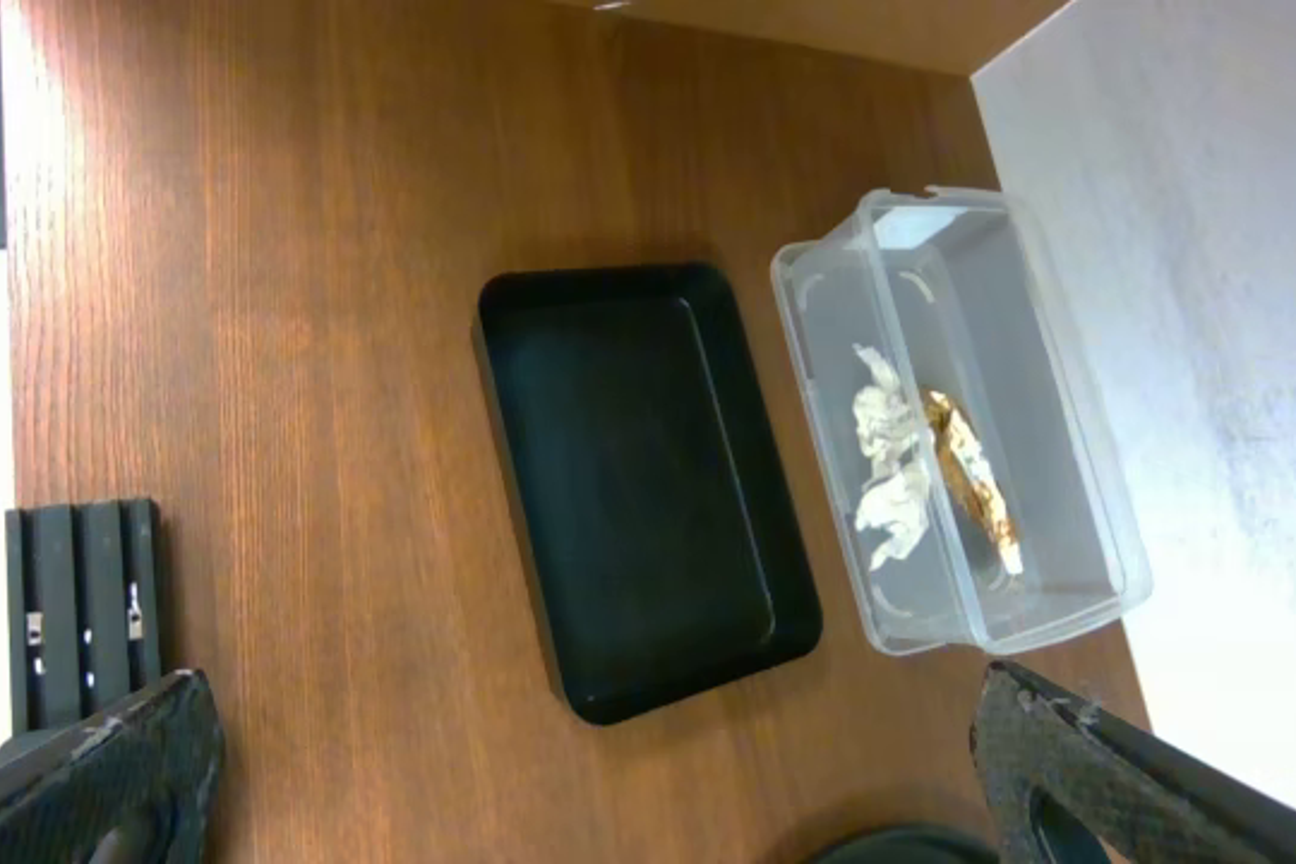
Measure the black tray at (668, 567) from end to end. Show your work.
True size: about 28.0 cm
Endpoints: (586, 273), (700, 690)
Apparent size = sqrt((700 - 586)^2 + (690 - 273)^2) = 432 px
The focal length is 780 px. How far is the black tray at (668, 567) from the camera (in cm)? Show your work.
Depth = focal length * true size / apparent size = 780 * 28.0 / 432 = 50.6 cm
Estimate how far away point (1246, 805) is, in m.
0.061
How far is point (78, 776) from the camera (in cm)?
7.0
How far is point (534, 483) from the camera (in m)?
0.485
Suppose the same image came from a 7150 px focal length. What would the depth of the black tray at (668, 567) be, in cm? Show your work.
Depth = focal length * true size / apparent size = 7150 * 28.0 / 432 = 463.4 cm
